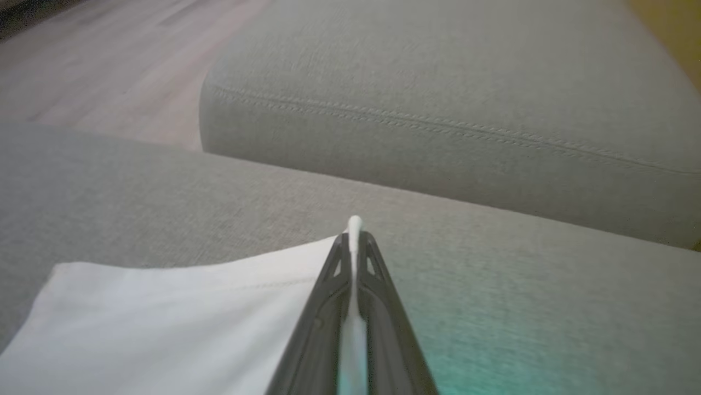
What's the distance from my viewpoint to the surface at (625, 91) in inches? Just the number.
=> 8.1
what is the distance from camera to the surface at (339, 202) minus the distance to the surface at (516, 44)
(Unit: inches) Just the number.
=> -4.1
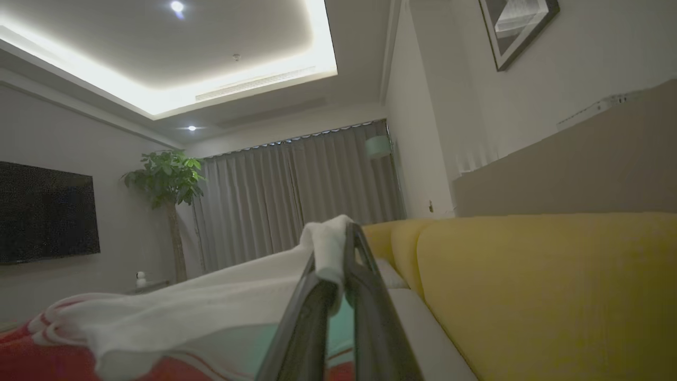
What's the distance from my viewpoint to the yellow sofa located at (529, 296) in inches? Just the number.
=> 16.2
